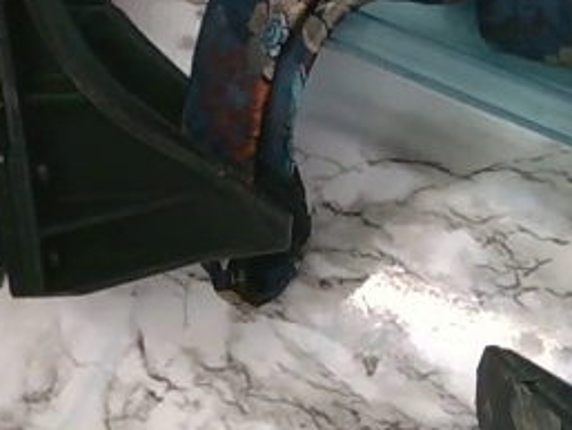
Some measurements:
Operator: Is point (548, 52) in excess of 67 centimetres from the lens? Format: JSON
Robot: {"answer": false}
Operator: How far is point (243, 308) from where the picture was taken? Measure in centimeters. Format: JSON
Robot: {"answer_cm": 32}
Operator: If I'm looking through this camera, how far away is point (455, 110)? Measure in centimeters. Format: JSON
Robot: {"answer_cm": 31}
